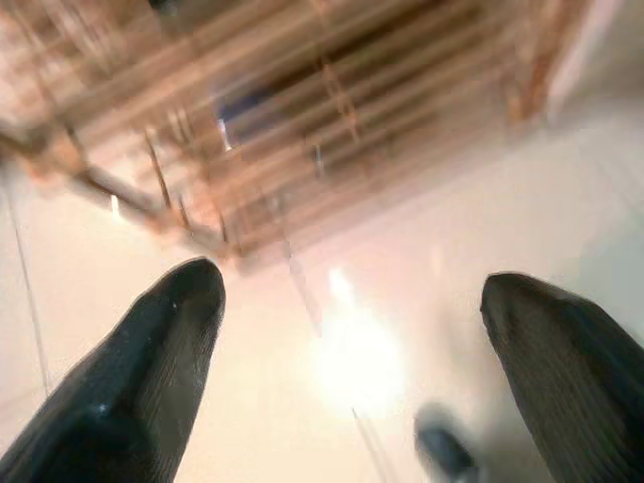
Range to the spot at pixel (514,288)? (in cm) No need to be exact. Reply in plain English. The spot at pixel (514,288) sits 9 centimetres from the camera.
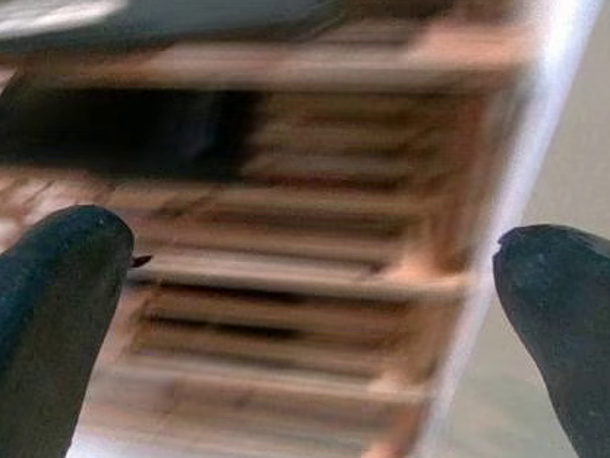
Range to the spot at pixel (493,208)? (in cm) No need to be exact. Reply in plain English. The spot at pixel (493,208) sits 36 centimetres from the camera.
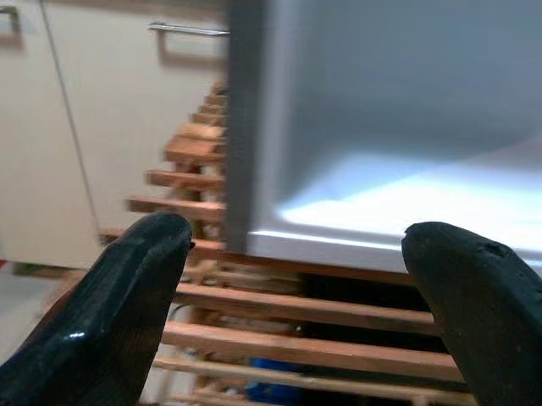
Range to the spot at pixel (527,374)? (in cm) No need to be exact. Reply in plain English. The spot at pixel (527,374) sits 6 centimetres from the camera.
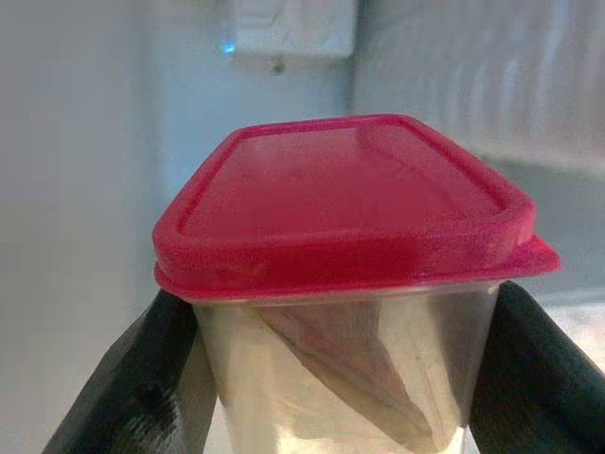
Range to the spot at pixel (501,232)? (in cm) No need to be exact. Reply in plain English. The spot at pixel (501,232) sits 6 centimetres from the camera.
